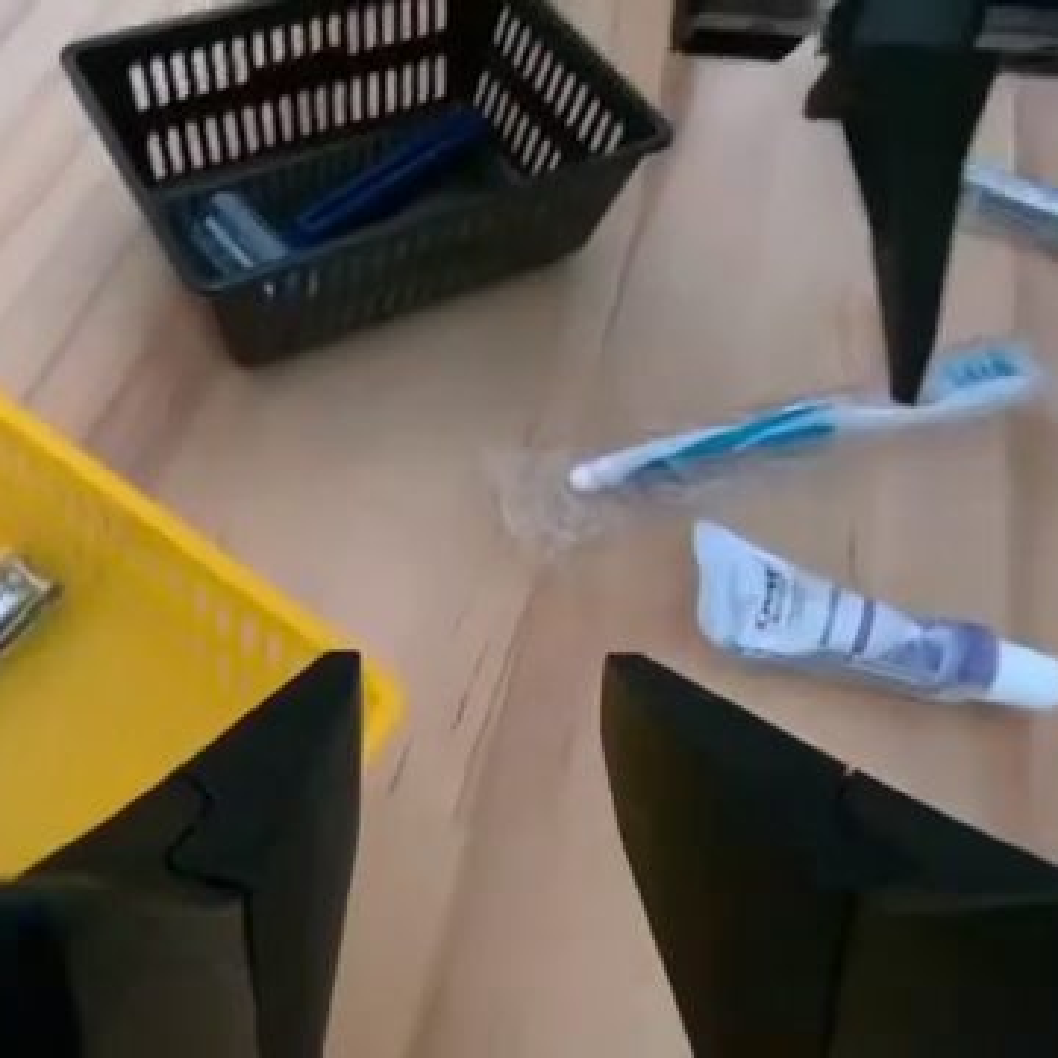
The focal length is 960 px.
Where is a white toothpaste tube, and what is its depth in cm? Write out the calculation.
Location: (783, 618)
Edges: (700, 580), (1043, 711)
Apparent size = sqrt((1043 - 700)**2 + (711 - 580)**2) = 367 px
True size ~ 9.3 cm
Depth = focal length * true size / apparent size = 960 * 9.3 / 367 = 24.3 cm
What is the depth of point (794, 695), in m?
0.255
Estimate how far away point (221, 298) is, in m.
0.248
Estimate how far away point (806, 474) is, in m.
0.290
